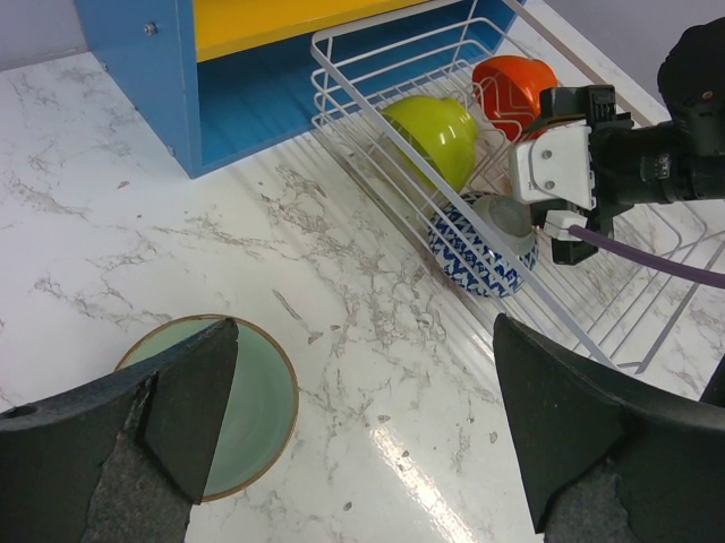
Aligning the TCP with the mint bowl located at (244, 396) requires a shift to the left.
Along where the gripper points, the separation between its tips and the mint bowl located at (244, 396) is six centimetres.
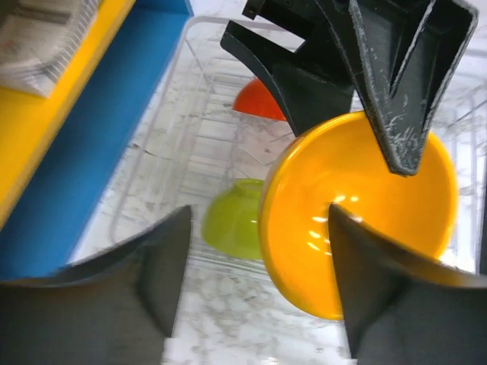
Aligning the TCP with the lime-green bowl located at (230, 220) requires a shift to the left.
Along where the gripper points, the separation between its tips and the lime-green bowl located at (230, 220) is eight centimetres.
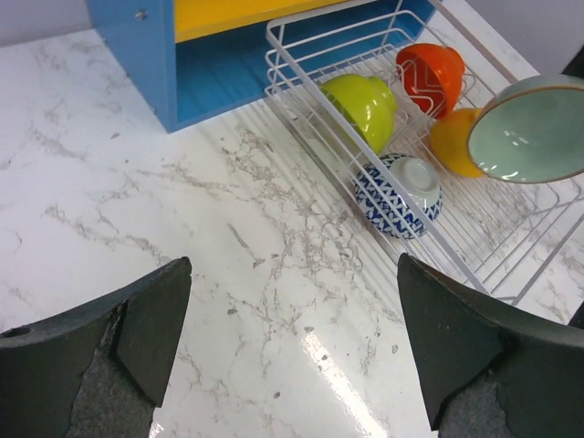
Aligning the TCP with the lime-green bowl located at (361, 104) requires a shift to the right.
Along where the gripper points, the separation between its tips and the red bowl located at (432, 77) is thirty-seven centimetres.
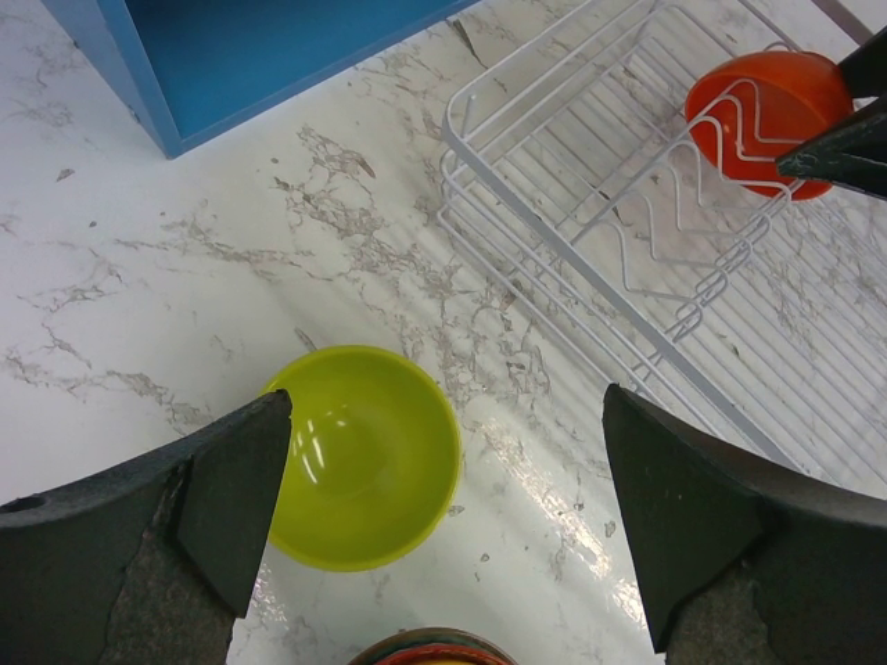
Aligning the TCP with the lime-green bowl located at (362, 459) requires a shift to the left.
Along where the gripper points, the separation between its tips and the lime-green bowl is seven centimetres.
